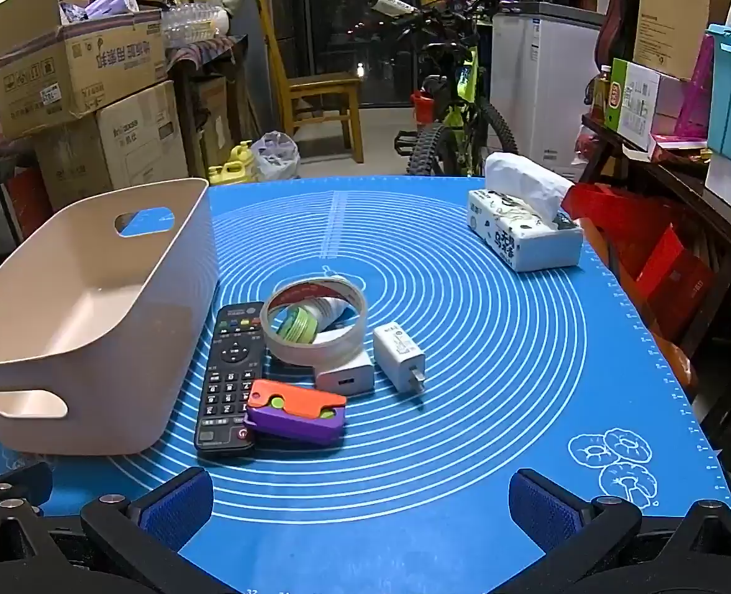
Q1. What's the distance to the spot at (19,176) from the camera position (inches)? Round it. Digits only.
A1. 37

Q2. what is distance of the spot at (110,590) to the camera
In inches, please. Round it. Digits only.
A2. 2

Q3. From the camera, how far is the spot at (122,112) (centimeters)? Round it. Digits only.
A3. 99

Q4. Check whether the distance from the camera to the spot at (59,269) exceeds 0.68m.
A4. No

